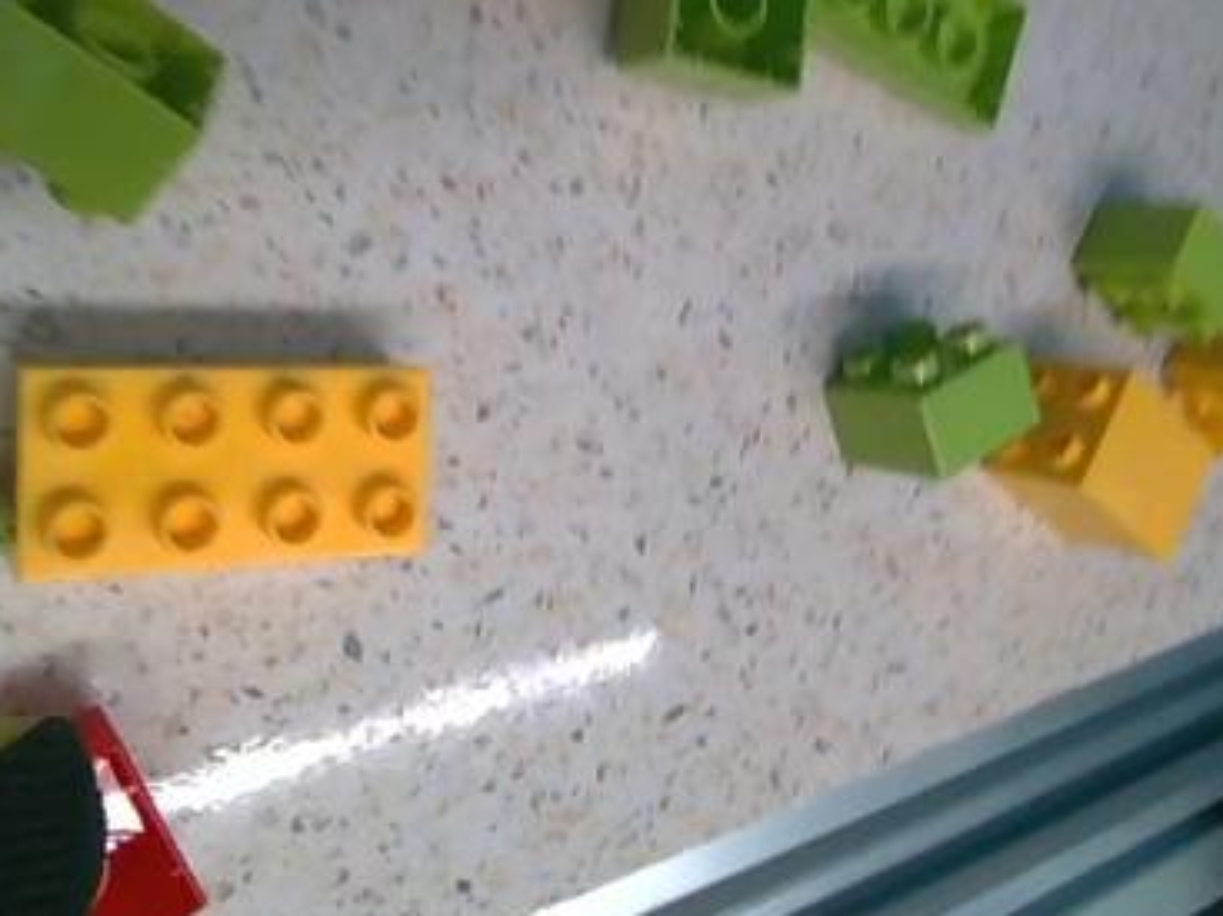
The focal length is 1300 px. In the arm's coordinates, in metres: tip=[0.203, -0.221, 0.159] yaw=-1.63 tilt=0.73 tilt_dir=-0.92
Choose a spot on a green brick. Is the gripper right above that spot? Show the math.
Green brick: pixel (81, 84)
Where the gripper would land: (216, 518)
Error right in the picture: about -0.021 m
Error up in the picture: about 0.063 m
Picture right, in the arm's axes = (cos(yaw), sin(yaw)) = (cos(-1.63), sin(-1.63)) = (-0.059, -0.998)
Picture up, in the arm's axes = (-sin(yaw), cos(yaw)) = (0.998, -0.059)
Move = error right * picture right + error up * picture up = -0.021 * (-0.059, -0.998) + 0.063 * (0.998, -0.059) = (0.064, 0.017) m
New position = tip + move = (0.203, -0.221) + (0.064, 0.017) = (0.267, -0.204) m
Distance to move = sqrt(0.064^2 + 0.017^2) = 0.066 m
Lined up (within 0.02 m)? 0.066 >= 0.02, so no
